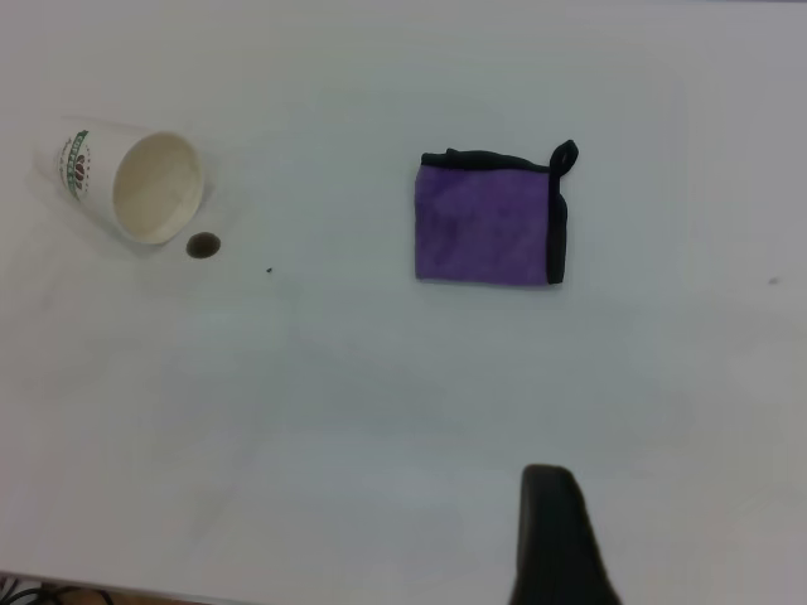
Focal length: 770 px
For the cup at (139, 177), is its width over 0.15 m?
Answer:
no
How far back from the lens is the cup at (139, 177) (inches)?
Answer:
About 23.6 in.
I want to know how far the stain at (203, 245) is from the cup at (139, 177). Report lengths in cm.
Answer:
roughly 7.1 cm
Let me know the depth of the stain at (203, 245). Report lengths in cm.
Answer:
60.6 cm or so.
